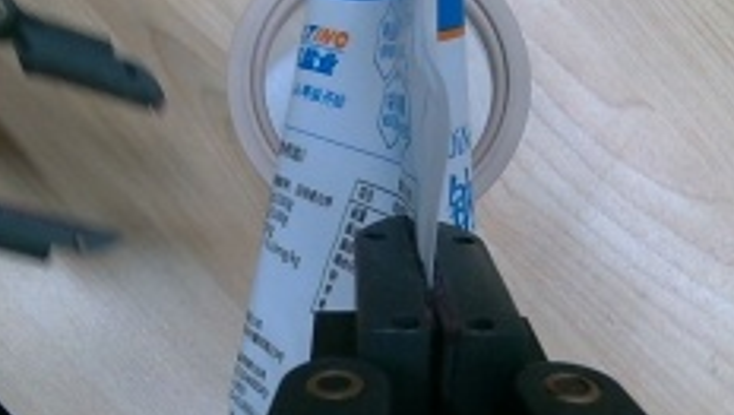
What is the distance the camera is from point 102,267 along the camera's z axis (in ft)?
0.86

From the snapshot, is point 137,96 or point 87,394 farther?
point 87,394

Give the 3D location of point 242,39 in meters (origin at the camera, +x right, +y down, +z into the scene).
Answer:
(-0.032, -0.043, 0.180)

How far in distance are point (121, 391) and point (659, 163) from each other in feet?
0.75

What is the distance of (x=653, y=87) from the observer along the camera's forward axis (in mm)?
281

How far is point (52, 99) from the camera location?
26.8cm

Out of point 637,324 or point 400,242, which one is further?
point 637,324

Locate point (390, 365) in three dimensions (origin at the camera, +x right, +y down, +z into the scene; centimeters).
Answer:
(0.3, 1.9, 8.0)

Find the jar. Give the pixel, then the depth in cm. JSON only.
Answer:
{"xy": [488, 49], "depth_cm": 18.4}

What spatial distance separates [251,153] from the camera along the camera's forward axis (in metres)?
0.18

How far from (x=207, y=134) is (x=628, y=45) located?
0.17 m

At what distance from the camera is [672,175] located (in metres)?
0.28

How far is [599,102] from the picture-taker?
27.9 centimetres

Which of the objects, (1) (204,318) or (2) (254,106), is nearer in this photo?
(2) (254,106)

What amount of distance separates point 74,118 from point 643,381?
0.808ft

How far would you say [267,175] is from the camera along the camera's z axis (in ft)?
0.59

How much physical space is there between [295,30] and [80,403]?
16.7 centimetres

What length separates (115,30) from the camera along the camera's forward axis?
0.27 m
